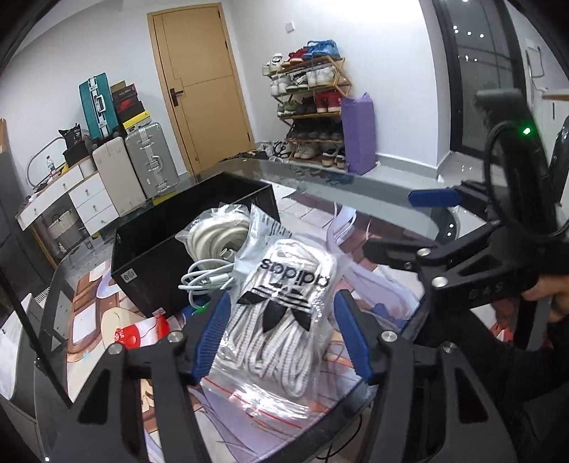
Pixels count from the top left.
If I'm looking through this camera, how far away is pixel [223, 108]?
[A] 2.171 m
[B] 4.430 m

A

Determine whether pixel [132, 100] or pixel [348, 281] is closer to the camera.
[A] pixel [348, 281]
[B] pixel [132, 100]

A

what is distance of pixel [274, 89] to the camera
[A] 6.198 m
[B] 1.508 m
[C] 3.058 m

B

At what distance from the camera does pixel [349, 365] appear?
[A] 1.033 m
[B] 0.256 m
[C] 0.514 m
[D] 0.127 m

D

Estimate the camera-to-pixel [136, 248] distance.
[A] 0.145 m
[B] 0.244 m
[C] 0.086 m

B

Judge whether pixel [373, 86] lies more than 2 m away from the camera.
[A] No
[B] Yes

A

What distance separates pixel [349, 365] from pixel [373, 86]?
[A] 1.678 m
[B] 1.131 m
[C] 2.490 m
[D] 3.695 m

A

